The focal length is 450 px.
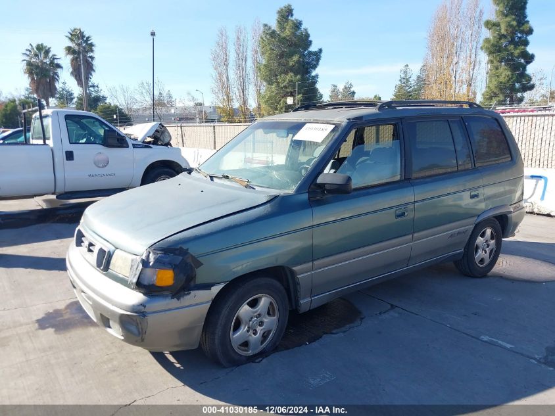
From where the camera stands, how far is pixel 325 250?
3.76 m

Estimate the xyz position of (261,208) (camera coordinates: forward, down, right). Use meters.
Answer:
(3.47, 0.01, -0.12)

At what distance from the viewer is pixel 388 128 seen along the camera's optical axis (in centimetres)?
444

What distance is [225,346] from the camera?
334 cm

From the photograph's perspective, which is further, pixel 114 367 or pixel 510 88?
pixel 510 88

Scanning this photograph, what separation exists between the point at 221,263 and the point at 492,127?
402 cm

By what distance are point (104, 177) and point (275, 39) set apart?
1056 inches

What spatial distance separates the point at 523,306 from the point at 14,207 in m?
10.0

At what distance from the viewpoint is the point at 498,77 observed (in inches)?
1093

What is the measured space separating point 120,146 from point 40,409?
22.9 ft

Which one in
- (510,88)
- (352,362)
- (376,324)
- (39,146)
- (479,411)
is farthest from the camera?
(510,88)

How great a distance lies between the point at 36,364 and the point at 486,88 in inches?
1203

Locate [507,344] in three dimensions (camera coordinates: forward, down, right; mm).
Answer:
(3901, 1180, 1992)

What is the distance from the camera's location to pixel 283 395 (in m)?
3.14

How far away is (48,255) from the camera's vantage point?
6.38 meters

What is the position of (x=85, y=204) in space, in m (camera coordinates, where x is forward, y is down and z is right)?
(10.16, -0.07, -4.32)

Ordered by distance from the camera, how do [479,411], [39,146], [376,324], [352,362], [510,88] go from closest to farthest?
[479,411]
[352,362]
[376,324]
[39,146]
[510,88]

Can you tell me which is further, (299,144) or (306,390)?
(299,144)

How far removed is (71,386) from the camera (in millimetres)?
3253

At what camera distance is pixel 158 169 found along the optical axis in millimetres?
10057

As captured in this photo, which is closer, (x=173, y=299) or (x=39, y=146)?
(x=173, y=299)

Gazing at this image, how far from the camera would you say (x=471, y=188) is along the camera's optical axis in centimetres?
497

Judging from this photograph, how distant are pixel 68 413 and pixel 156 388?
1.89ft
